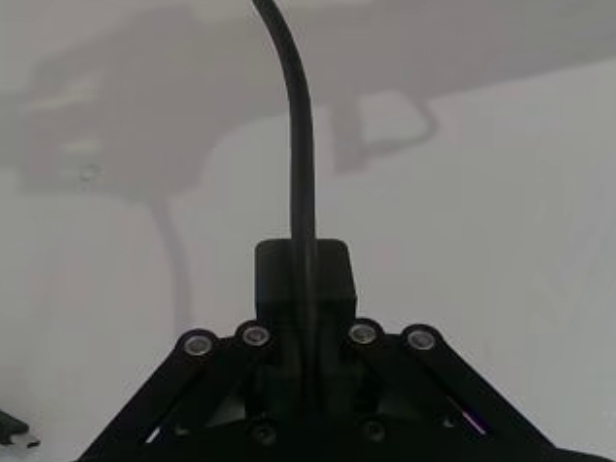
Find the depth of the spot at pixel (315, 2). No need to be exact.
35cm
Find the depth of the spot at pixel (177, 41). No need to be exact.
35cm
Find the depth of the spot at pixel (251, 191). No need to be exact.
30cm
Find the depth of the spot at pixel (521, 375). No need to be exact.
24cm
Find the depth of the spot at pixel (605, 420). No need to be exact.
24cm
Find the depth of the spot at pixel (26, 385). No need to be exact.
26cm
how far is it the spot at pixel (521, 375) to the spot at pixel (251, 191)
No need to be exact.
12cm
